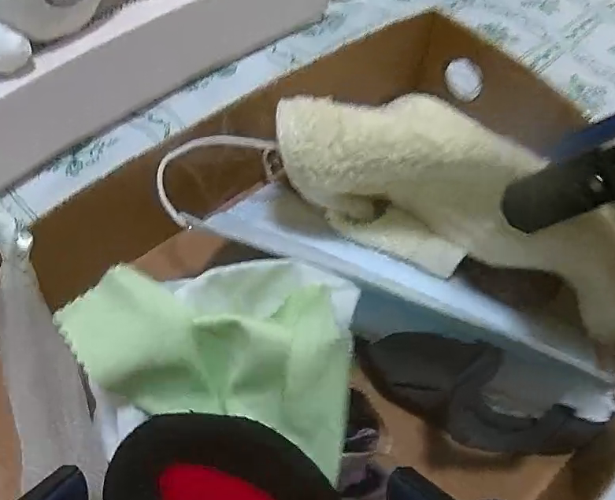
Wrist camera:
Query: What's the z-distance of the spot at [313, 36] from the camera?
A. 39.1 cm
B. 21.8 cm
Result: A
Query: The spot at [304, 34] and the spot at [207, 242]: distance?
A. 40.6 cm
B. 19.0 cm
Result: B
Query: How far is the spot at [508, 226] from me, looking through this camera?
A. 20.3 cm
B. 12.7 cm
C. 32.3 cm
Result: A
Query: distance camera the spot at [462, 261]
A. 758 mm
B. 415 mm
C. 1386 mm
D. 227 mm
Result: D
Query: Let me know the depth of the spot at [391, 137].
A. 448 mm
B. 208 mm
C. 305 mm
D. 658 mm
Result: B
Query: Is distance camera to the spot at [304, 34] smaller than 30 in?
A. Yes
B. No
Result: A
